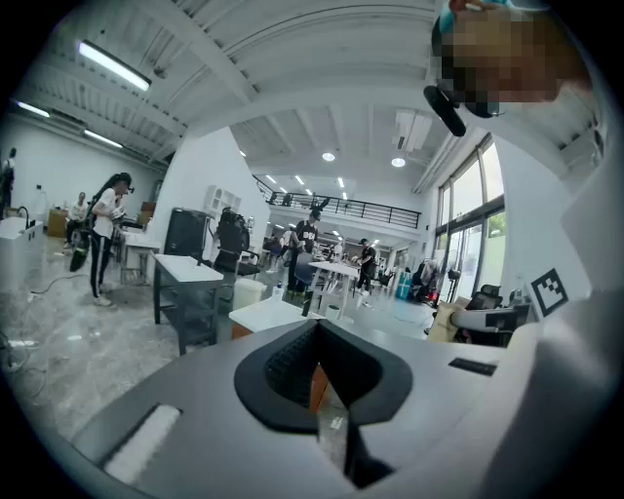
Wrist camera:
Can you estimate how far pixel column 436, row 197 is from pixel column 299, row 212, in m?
5.96
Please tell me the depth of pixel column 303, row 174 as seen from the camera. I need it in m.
7.14
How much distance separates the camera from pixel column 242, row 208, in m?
4.24
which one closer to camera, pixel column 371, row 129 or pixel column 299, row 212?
pixel column 371, row 129
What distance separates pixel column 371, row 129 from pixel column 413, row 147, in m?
1.66
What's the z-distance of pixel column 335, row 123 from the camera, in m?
4.69
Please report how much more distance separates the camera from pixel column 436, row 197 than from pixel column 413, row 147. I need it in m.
0.67
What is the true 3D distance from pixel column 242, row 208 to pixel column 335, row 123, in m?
4.75
